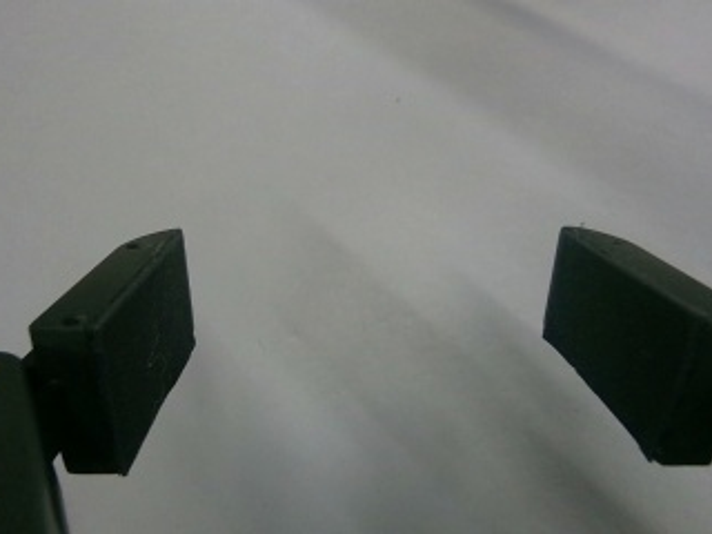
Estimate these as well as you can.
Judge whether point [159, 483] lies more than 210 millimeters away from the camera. no
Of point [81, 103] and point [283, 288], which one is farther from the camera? Of point [283, 288] and point [81, 103], the camera is farther from point [81, 103].
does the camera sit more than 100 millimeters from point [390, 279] yes
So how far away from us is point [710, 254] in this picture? From where the picture was taken, point [710, 254] is about 124 millimeters away.
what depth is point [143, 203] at Point [143, 203] is at a depth of 155 millimeters.
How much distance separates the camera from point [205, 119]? Measured from the camera, point [205, 119] is 165 millimeters away.
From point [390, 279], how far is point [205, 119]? A straight line from point [390, 279] to point [205, 119] would be 88 millimeters long.
